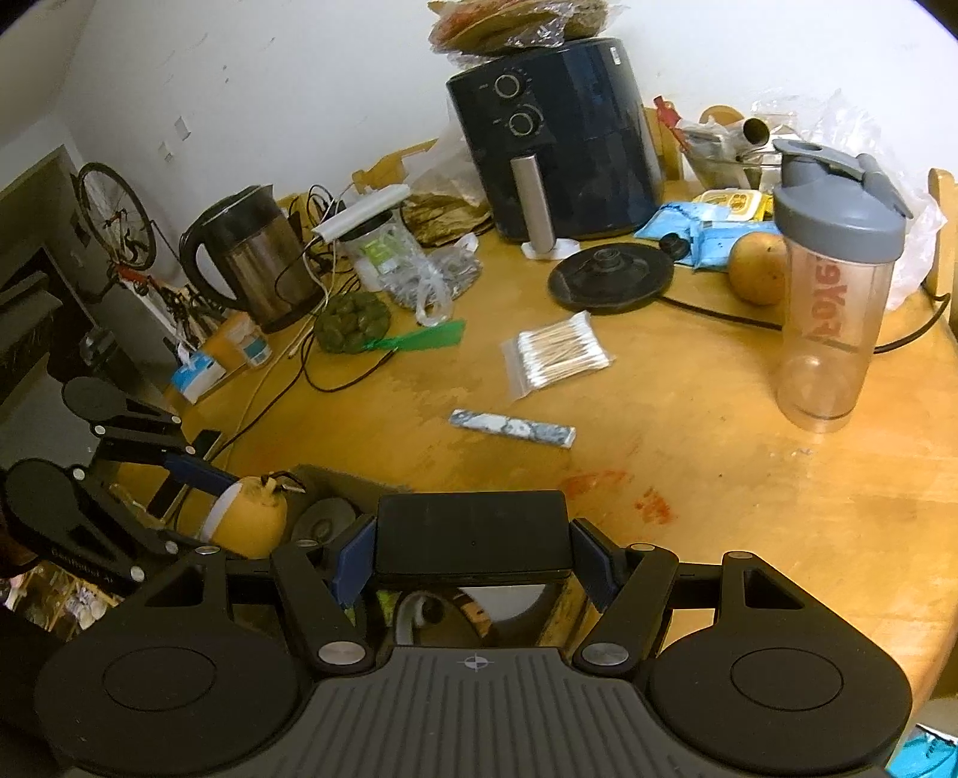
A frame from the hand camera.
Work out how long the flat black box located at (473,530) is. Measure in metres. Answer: Lengthwise, the flat black box located at (473,530) comes in at around 0.06 metres.
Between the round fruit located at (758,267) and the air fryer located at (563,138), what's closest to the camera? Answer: Between the air fryer located at (563,138) and the round fruit located at (758,267), the nearer to the camera turns out to be the round fruit.
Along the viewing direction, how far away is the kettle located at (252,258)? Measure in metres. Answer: Along the camera's viewing axis, the kettle located at (252,258) is 0.69 metres out.
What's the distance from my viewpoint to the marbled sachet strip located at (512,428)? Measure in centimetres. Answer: Measured from the camera, the marbled sachet strip located at (512,428) is 37 centimetres away.
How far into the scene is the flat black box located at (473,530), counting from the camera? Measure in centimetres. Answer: Looking through the camera, the flat black box located at (473,530) is about 13 centimetres away.
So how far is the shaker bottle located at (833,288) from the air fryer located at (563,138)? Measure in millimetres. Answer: The straight-line distance between the shaker bottle located at (833,288) and the air fryer located at (563,138) is 411 millimetres.
